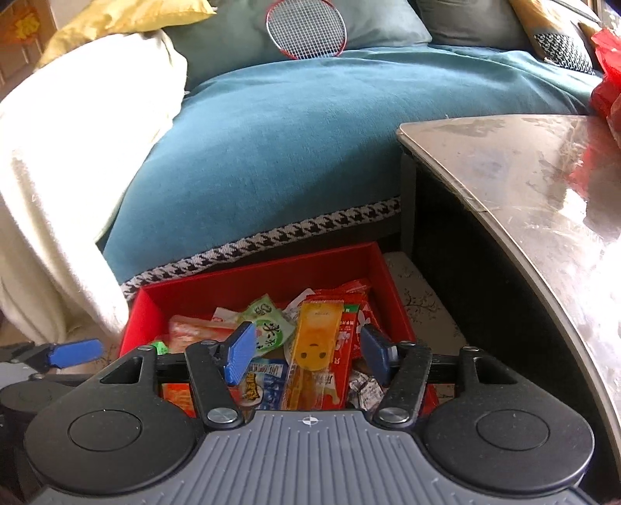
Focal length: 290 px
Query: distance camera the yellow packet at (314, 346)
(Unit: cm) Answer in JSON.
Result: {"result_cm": 25.2}
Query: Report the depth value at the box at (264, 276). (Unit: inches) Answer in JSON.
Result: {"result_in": 12.1}
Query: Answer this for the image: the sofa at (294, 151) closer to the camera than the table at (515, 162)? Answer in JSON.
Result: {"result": false}
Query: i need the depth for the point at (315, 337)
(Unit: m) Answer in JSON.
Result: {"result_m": 0.257}
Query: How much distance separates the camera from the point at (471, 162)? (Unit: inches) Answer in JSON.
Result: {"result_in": 7.9}
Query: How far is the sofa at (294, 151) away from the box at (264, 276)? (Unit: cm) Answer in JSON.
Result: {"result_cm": 13.3}
